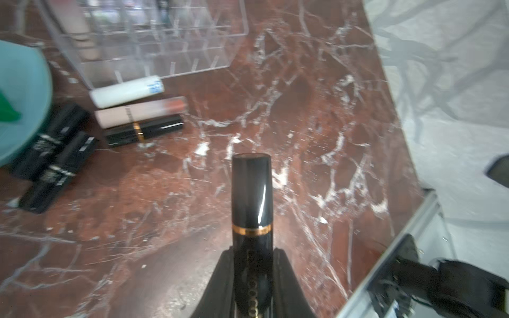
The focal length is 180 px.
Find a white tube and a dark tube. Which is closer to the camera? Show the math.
White tube: at (108, 96), depth ≈ 18.9 cm
Dark tube: at (251, 169), depth ≈ 7.6 cm
Depths: 7.6 < 18.9
Closer to the camera: dark tube
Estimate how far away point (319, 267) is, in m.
0.314
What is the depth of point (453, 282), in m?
0.307
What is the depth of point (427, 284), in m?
0.341
